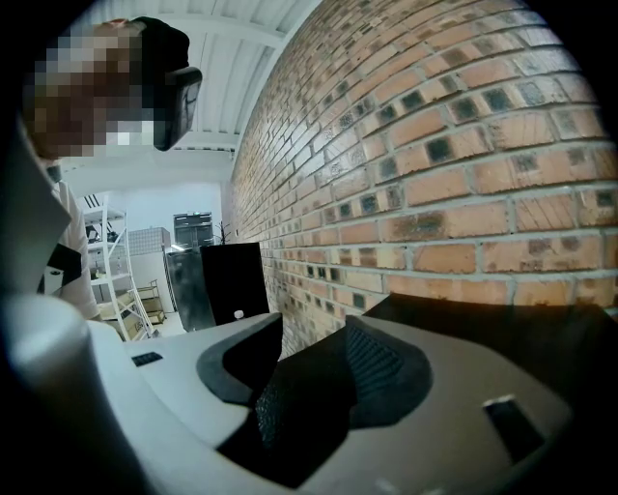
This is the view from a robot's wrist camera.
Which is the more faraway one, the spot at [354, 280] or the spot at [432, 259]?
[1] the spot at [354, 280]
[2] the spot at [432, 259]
[1] the spot at [354, 280]
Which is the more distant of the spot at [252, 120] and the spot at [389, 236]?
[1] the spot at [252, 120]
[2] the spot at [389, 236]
[1] the spot at [252, 120]
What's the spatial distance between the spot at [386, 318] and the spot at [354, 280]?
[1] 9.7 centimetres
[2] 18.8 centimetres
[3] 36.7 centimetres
[2] 18.8 centimetres
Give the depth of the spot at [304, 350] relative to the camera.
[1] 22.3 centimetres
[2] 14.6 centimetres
[2] 14.6 centimetres
